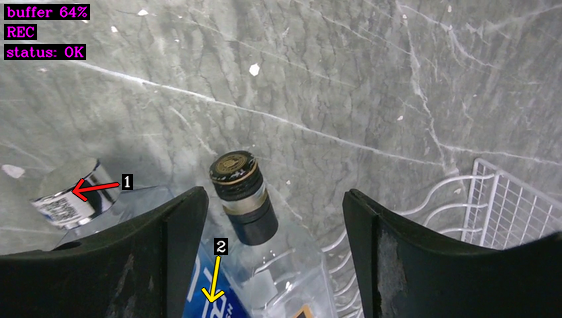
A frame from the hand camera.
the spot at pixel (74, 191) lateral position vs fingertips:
Left: 3.7 inches
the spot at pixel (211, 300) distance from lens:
8.4 inches
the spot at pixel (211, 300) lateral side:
Left
